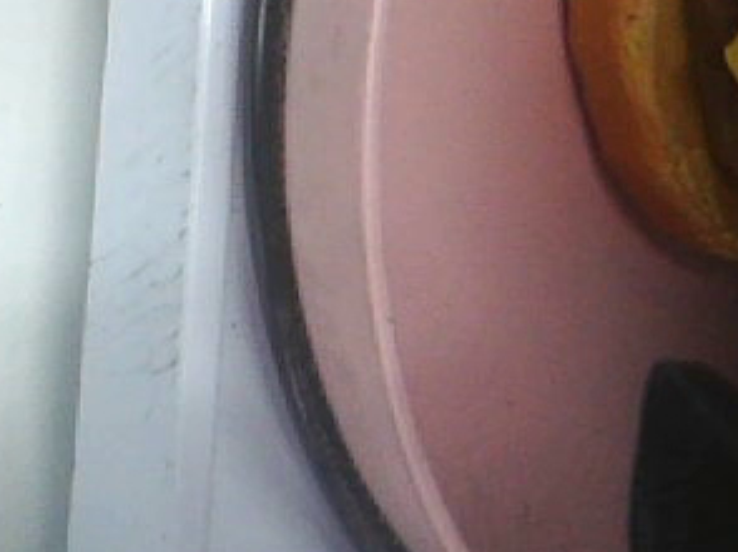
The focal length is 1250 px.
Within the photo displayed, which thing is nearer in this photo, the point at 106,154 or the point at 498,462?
the point at 106,154

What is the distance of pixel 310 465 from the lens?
0.21 meters

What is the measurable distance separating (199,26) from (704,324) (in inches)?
5.68

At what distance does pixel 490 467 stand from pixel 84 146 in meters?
0.10

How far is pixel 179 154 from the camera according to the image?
0.19 metres

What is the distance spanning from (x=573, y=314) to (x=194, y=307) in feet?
0.30

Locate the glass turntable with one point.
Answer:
(289, 66)

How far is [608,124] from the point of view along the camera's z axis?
240mm

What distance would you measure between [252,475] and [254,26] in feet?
0.23

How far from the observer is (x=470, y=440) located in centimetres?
23.5

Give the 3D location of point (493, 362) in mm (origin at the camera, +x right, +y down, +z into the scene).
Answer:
(23, 16, 239)

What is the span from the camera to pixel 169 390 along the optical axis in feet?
0.63

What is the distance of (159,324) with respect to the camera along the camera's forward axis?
7.67 inches

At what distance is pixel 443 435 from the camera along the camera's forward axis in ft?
0.75

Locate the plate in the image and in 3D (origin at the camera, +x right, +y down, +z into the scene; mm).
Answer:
(488, 214), at (22, -12, 236)

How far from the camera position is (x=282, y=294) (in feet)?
0.64

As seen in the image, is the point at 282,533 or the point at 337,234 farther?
the point at 282,533

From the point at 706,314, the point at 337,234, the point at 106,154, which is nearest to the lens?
the point at 337,234

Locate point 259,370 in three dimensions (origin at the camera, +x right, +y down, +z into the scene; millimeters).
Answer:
(-17, 15, 203)
